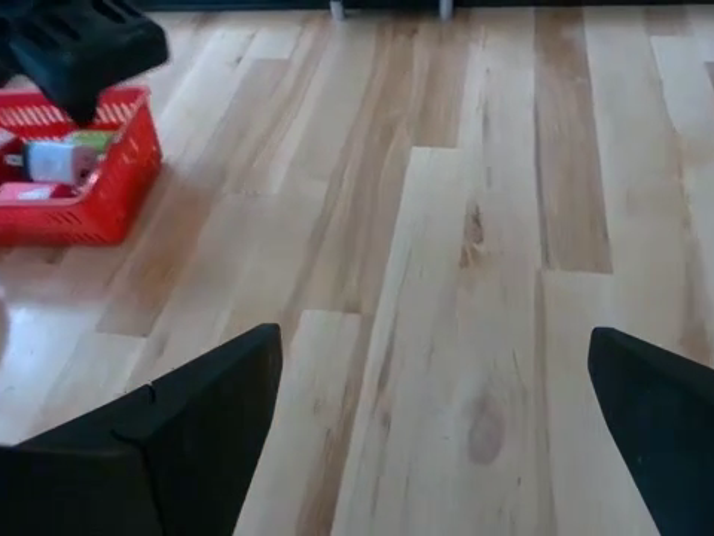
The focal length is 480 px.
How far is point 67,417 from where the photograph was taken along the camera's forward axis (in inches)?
10.65

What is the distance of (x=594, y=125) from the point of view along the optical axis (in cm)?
34.2

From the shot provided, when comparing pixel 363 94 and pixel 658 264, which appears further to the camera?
pixel 363 94

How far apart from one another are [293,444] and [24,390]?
164 millimetres

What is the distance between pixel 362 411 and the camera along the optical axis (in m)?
0.246

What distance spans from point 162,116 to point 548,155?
318mm

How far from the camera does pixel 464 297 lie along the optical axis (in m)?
0.276

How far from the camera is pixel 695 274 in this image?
26.0cm

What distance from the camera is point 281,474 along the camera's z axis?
0.234m

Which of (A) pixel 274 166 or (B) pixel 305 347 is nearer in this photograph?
(B) pixel 305 347

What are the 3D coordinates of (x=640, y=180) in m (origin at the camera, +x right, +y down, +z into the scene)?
(0.188, -0.058, 0.305)

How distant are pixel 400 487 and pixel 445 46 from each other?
36.9cm

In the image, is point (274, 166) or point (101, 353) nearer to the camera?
point (101, 353)

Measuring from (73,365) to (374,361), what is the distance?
0.577ft

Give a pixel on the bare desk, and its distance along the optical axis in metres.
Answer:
(507, 179), 0.324 metres

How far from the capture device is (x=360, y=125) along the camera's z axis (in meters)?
0.379

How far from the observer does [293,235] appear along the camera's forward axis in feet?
1.058

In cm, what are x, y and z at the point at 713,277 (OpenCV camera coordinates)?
(20.2, 0.5, 25.7)
